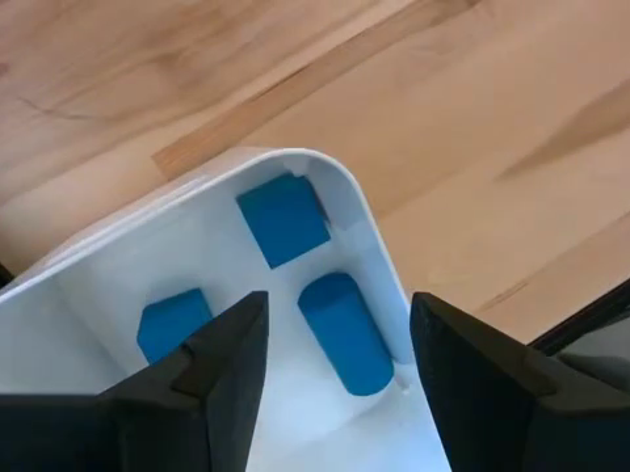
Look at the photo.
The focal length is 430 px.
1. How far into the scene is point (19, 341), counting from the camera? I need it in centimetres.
15.5 centimetres
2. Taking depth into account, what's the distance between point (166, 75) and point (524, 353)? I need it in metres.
0.174 metres
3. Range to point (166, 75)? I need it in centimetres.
18.3 centimetres
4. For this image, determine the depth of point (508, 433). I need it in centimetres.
6.7 centimetres
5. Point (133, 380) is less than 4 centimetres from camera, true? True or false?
false
